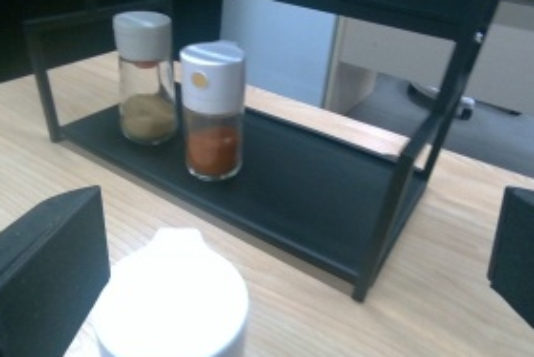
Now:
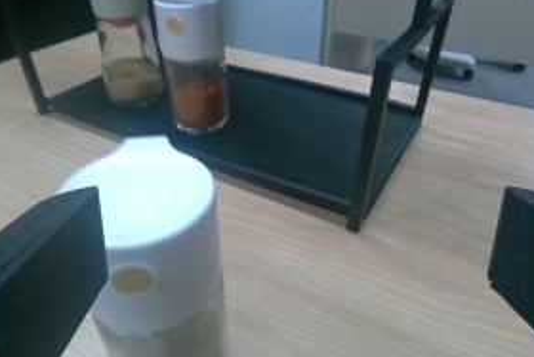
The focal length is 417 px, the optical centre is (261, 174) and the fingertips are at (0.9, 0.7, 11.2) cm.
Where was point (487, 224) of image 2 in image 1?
[485, 303]
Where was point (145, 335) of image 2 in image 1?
out of view
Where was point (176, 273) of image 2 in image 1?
out of view
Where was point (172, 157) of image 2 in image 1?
[204, 257]
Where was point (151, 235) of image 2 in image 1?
out of view
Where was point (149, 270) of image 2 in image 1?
out of view
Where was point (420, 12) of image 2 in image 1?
[443, 95]
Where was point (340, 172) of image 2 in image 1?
[350, 240]
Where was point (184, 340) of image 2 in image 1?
out of view
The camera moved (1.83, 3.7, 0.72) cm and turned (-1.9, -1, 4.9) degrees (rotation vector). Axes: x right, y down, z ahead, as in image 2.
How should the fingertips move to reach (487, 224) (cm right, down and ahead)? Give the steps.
Same point in image 1: (485, 303)
Lens distortion: small
With the camera's turn undone = (485, 303) rotated by (1.9, 1, -4.9) degrees = (502, 269)
Disparity in y = 269 - 224 = 45 px
Pixels from centre = 269 - 174 = 95 px
Depth = (focal length * move down - pixels from centre * move ahead) / disparity = (417 * 3.7 - 95 * 0.72) / 45 = (1542.9 - 68.4) / 45 = 1474.5 / 45 = 32.8 cm
Right of the camera ~ 18.0 cm
Down from the camera ~ 4.0 cm
From the fingertips = (right, down, depth) - fingertips = (18.0, 4.0, 32.8) - (0.9, 0.7, 11.2) = (17.1, 3.3, 21.6) cm
Would closing now pinch that exact spot? no
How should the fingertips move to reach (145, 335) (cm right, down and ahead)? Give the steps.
Same point in image 1: out of view, so can't triangulate
Estimated depth ~ 15.2 cm
Right of the camera = (x - centre x) * depth / focal length = (145 - 261) * 15.2 / 417 = -4.2 cm
Down from the camera = (y - centre y) * depth / focal length = (335 - 174) * 15.2 / 417 = 5.9 cm
From the fingertips = (right, down, depth) - fingertips = (-4.2, 5.9, 15.2) - (0.9, 0.7, 11.2) = (-5.1, 5.2, 4.0) cm
Would closing now pinch that exact spot? no
